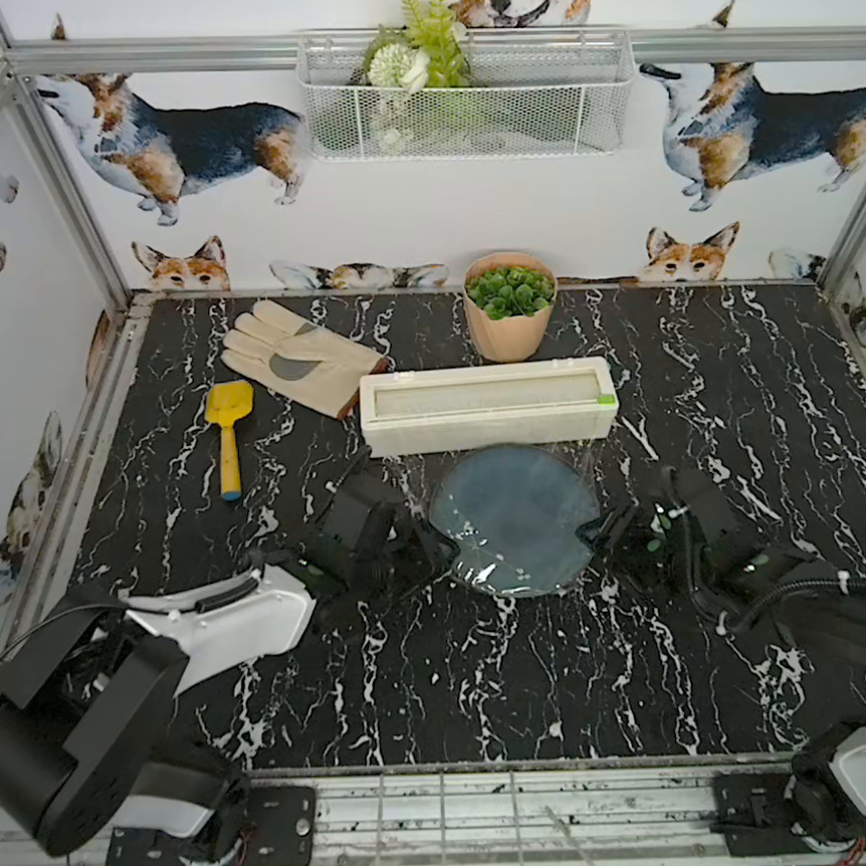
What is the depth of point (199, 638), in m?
0.503
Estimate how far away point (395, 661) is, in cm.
86.2
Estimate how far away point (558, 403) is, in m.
1.009
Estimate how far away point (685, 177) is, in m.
1.128
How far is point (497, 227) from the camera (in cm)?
118.5
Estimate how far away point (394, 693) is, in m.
0.839
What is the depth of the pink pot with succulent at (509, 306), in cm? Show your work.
Real size ≈ 12.4 cm
Edge pixels: (464, 306), (554, 306)
Size in pixels = 554 − 464 = 90 px
Focal length ≈ 750 px
Distance from the camera = focal length × real size ÷ size in pixels = 750 × 12.4 ÷ 90 = 103.3 cm
